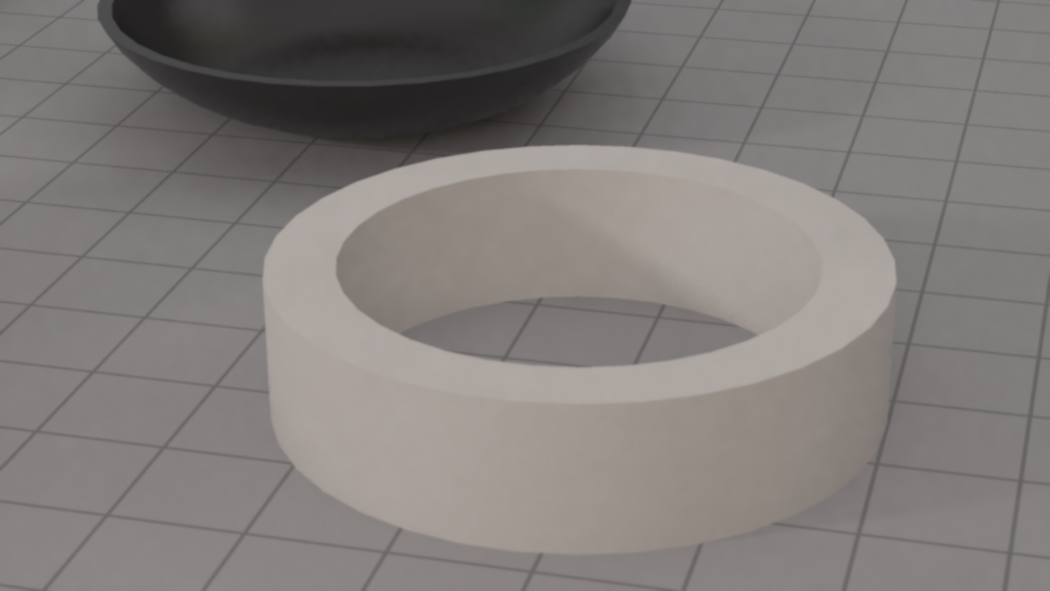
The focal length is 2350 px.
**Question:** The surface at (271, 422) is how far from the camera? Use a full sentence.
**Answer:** The distance from the camera to the surface at (271, 422) is 0.370 metres.

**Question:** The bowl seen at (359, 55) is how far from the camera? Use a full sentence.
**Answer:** The distance from the camera to the bowl seen at (359, 55) is 0.519 metres.

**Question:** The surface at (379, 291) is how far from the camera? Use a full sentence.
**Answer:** The distance from the camera to the surface at (379, 291) is 0.392 metres.

